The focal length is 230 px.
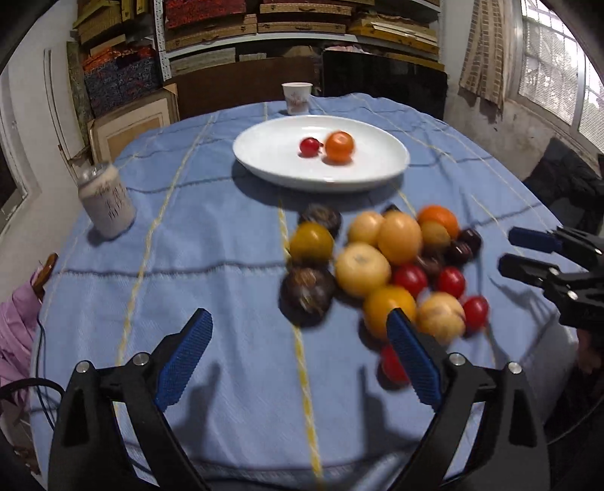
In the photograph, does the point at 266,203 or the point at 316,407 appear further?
the point at 266,203

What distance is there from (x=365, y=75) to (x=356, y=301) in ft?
4.760

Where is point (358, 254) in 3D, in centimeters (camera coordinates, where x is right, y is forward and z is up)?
(4.5, 16.9, -0.4)

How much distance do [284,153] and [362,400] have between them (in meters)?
0.333

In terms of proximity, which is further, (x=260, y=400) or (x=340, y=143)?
(x=340, y=143)

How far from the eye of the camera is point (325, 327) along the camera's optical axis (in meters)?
0.163

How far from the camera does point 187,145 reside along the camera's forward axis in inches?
16.16

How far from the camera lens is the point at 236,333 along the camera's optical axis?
0.520 ft

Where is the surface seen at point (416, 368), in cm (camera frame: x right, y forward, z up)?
(4.6, 7.4, -4.7)

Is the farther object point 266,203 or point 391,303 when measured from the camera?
point 266,203

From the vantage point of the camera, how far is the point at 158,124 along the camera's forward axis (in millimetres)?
1012

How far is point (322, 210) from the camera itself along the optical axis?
0.222 m

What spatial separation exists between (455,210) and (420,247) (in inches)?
5.71

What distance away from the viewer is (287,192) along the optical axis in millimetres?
278

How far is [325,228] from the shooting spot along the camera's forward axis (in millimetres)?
191

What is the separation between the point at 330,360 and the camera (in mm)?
146

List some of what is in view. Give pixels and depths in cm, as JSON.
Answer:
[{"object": "white plate", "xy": [264, 170], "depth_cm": 24.0}, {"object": "paper cup", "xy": [296, 97], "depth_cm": 47.2}, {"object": "drink can", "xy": [105, 199], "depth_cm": 19.9}, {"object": "small red tomato", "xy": [310, 146], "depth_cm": 31.2}]

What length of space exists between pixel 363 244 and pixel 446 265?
90 mm
